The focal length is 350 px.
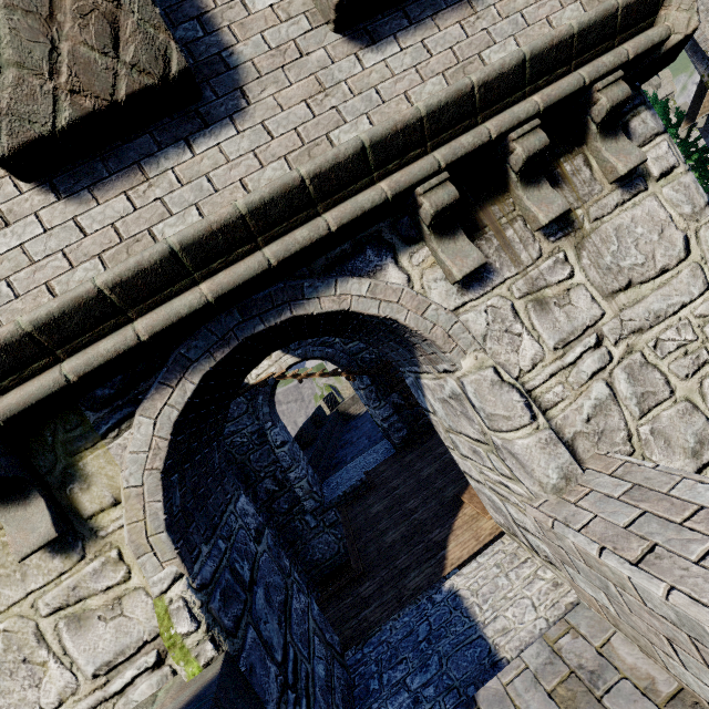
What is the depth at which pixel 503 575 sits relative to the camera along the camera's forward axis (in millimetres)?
4645

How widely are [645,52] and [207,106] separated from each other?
394 cm

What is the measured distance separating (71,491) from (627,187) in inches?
226

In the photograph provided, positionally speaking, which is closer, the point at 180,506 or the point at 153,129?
the point at 153,129

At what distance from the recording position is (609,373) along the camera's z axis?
136 inches

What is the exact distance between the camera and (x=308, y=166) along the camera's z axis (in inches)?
103

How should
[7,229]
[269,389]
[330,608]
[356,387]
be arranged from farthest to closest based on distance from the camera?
[356,387], [269,389], [330,608], [7,229]

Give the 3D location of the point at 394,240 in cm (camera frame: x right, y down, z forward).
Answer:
(37, -104, 323)

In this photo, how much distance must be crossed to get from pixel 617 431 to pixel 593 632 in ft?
5.70

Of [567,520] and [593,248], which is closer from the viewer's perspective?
[567,520]

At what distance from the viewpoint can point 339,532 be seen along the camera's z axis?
1084cm

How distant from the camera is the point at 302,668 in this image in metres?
3.55

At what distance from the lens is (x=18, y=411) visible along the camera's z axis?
2.40m

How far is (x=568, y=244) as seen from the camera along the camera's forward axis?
11.4 ft

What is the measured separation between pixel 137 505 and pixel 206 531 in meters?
0.87

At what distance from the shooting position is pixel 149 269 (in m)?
2.46

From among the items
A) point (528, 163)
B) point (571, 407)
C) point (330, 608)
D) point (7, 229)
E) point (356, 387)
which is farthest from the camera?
point (356, 387)

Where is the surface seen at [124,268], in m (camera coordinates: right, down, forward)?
(-1.56, -0.58, 2.40)

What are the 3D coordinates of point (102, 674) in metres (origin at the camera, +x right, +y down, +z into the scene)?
(-1.93, 2.45, 2.72)

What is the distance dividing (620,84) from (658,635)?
442 cm

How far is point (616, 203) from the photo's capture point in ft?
11.7

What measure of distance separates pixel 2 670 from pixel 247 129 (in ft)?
14.5

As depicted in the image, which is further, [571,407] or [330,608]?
[330,608]
